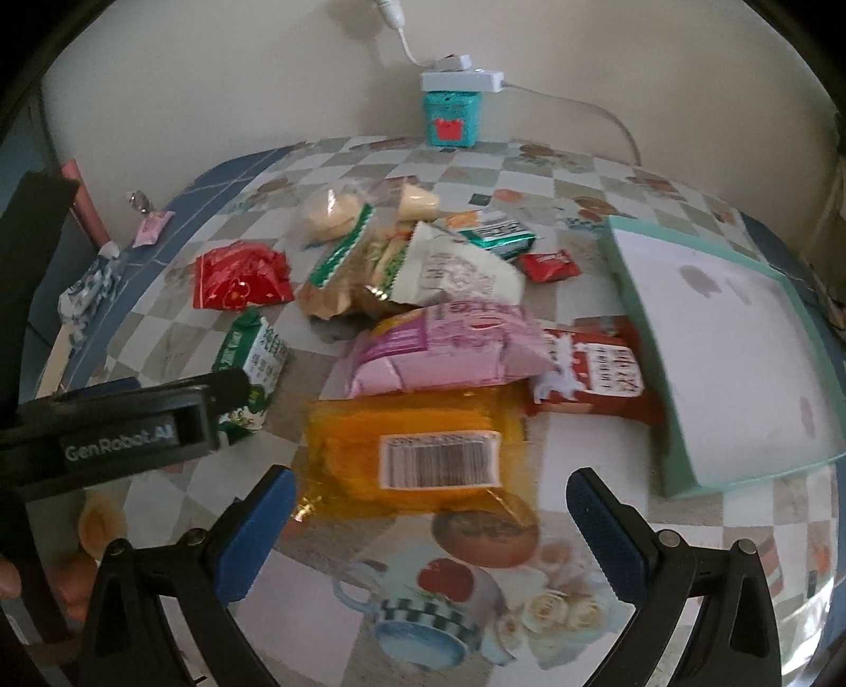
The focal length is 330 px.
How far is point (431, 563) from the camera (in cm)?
13.7
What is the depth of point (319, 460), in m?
0.131
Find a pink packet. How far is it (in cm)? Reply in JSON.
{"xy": [450, 349], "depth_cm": 14.6}
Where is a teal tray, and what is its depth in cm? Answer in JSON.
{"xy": [651, 339], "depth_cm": 16.4}
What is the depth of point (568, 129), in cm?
37.4
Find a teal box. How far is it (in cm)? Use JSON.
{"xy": [450, 119], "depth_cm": 35.9}
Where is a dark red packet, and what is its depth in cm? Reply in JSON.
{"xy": [598, 370], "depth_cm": 15.9}
